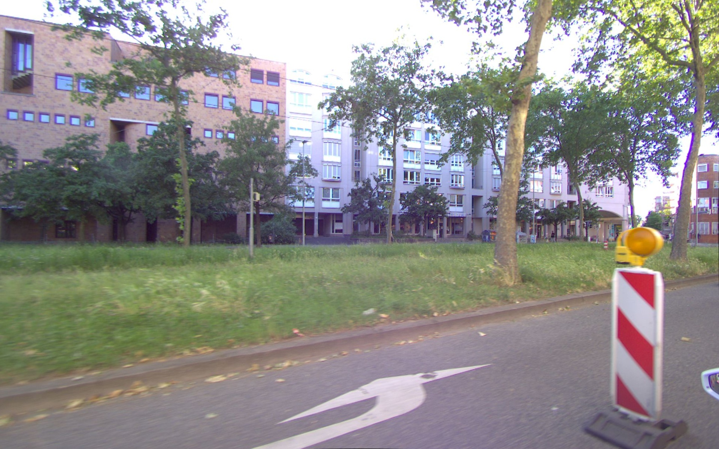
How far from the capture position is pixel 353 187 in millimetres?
40764

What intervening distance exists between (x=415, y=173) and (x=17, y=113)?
140ft

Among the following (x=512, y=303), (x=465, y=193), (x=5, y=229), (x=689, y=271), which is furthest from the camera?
(x=465, y=193)

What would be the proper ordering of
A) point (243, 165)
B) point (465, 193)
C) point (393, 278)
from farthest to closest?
point (465, 193), point (243, 165), point (393, 278)

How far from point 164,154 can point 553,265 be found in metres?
24.2

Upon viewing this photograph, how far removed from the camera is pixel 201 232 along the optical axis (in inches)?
1694

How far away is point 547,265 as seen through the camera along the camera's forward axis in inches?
414

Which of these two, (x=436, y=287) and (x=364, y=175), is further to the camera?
(x=364, y=175)

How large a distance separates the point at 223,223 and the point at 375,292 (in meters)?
41.2

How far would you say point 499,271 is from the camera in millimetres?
8490

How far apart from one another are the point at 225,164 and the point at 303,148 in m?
17.6

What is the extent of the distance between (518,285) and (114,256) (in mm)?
12664

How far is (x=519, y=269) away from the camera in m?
9.18

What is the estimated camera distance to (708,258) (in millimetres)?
14693

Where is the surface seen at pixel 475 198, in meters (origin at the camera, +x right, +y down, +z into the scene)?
(16.78, -4.13, 54.79)

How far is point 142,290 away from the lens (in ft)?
18.9

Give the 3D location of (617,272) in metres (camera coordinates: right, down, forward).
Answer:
(1.98, 0.34, 2.86)

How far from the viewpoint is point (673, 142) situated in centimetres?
3821

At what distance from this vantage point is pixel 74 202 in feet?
77.8

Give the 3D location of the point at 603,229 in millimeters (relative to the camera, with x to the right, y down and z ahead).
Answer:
(52154, 561, 79797)

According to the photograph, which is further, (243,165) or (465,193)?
(465,193)

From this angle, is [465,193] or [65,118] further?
[465,193]

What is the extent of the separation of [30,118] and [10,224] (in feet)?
34.9
